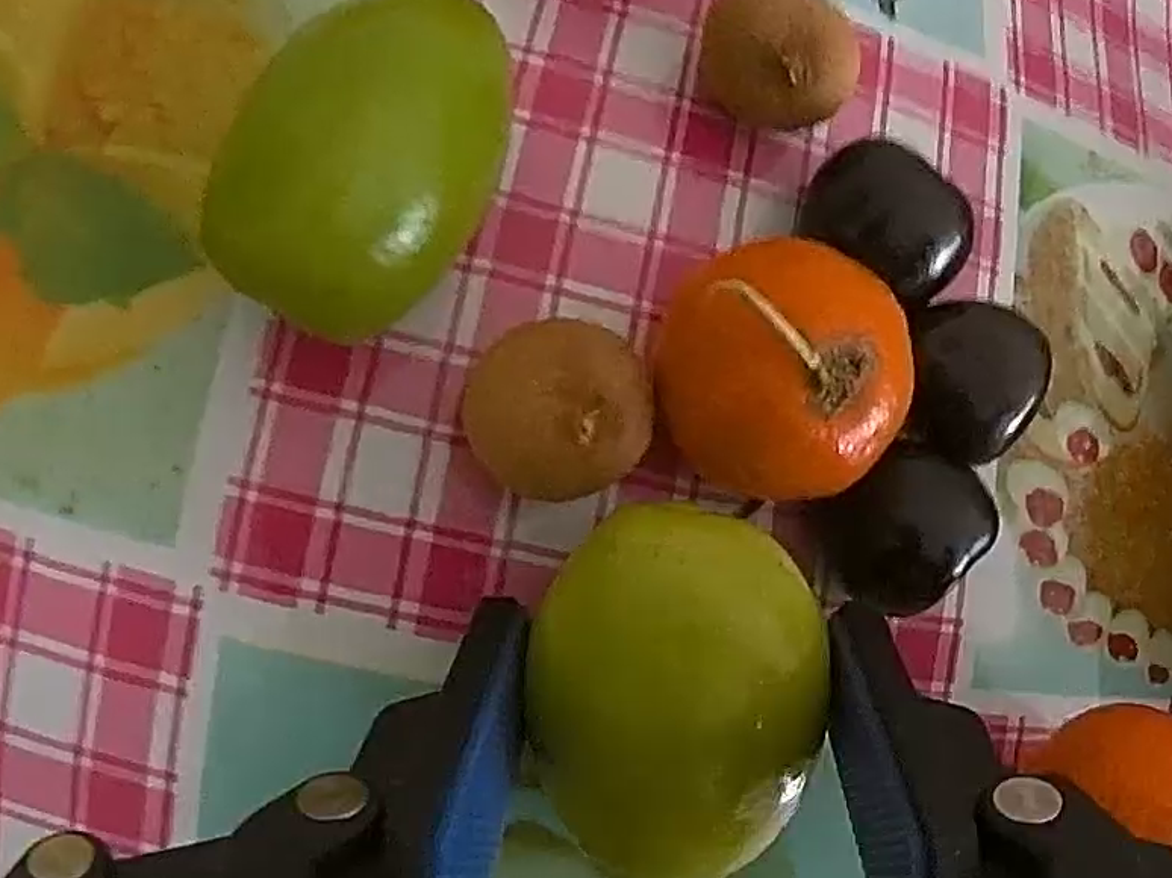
Real-world size check: is the kiwi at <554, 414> or the green mango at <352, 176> larger?
[1] the kiwi
[2] the green mango
Answer: [2]
The spot occupied by the green mango at <352, 176> is where the green apple at <680, 639> needs to end up; what move in the camera's left/right, up/down and forward/back directions gets it there?
[1] 4 cm to the left, 5 cm down, 0 cm forward
[2] 4 cm to the left, 5 cm up, 0 cm forward
[3] 4 cm to the right, 5 cm down, 0 cm forward
[4] 4 cm to the right, 5 cm up, 0 cm forward
Answer: [2]
Given the location of the kiwi at <554, 414>, what camera-frame translation (left/right, up/down, forward/back) would bring the green mango at <352, 176> to it?
[1] 2 cm to the left, 3 cm down, 1 cm forward
[2] 2 cm to the right, 3 cm up, 1 cm forward
[3] 2 cm to the right, 3 cm down, 1 cm forward
[4] 2 cm to the left, 3 cm up, 1 cm forward
Answer: [3]
